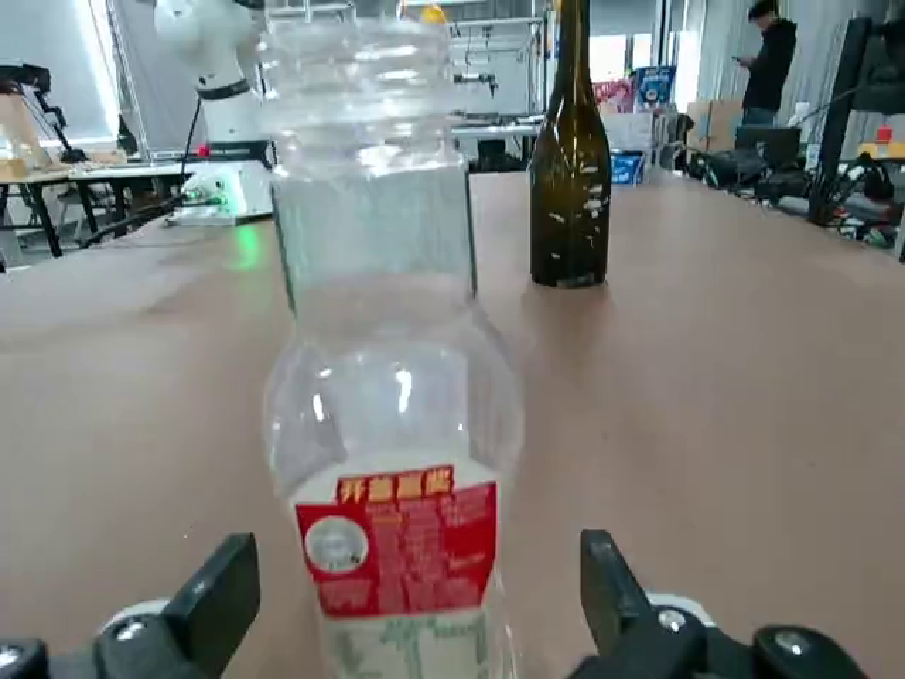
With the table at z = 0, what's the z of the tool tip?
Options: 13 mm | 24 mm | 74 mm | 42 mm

74 mm

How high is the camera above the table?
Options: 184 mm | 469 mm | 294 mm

184 mm

